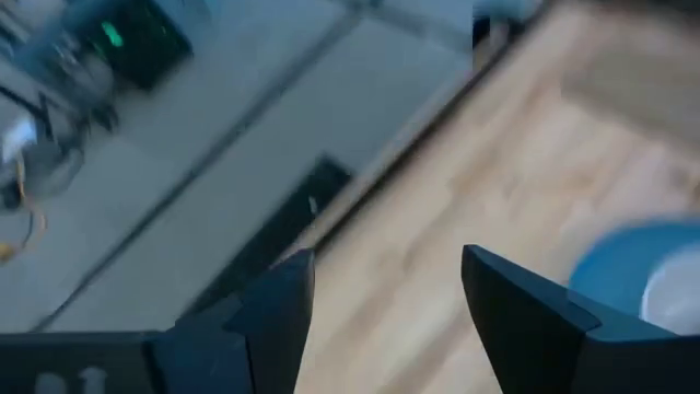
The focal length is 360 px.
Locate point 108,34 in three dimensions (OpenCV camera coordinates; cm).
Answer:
(-144.3, -98.5, 206.8)

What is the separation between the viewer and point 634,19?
537 mm

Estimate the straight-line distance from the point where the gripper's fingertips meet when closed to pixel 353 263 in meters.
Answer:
0.41

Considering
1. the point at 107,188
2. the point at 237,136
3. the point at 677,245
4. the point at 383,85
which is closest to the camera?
the point at 677,245

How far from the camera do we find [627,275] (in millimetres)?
396

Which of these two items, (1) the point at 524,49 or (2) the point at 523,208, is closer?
(2) the point at 523,208

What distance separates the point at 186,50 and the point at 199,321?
9.117 feet

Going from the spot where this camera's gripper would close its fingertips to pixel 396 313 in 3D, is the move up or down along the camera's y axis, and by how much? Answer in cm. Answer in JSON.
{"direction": "down", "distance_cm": 12.9}

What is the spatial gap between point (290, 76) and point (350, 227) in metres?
1.66

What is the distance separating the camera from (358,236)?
53.3 cm

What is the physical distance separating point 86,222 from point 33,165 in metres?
0.85

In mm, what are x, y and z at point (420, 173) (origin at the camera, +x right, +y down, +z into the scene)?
(103, -43, 545)

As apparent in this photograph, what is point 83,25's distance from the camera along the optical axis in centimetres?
198.1

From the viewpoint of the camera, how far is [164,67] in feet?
7.67

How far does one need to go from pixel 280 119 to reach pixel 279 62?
0.41m

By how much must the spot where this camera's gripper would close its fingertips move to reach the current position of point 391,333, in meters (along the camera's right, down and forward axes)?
(0.039, 0.153, 0.352)

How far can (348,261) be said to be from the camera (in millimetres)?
522

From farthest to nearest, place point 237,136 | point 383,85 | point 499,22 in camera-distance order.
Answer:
point 237,136
point 383,85
point 499,22

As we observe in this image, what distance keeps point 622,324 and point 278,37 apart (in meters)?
2.37

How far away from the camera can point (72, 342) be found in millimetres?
36

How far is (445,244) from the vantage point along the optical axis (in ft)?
1.60

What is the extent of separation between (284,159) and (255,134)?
271 mm

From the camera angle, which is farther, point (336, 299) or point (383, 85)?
point (383, 85)

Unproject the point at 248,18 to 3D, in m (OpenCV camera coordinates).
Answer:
(-0.687, -1.206, 2.315)

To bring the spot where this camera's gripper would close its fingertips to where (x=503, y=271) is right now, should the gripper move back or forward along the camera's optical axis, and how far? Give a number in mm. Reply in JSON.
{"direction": "back", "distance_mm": 24}

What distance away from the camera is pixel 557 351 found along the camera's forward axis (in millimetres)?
63

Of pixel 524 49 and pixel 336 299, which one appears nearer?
pixel 336 299
